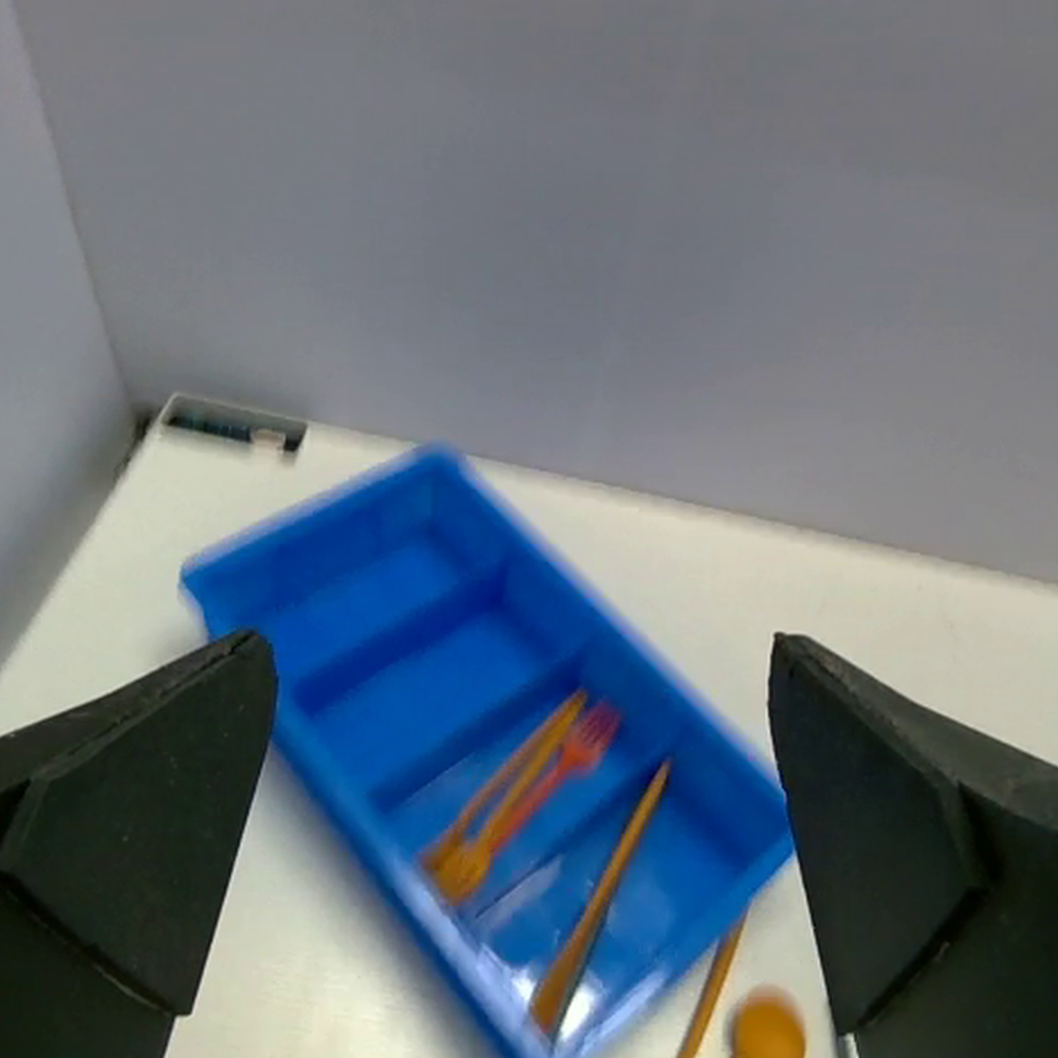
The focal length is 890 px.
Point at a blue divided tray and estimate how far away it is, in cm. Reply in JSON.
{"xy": [427, 633], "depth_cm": 59.3}
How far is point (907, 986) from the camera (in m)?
0.090
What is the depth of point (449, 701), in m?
0.583
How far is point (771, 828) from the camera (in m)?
0.507
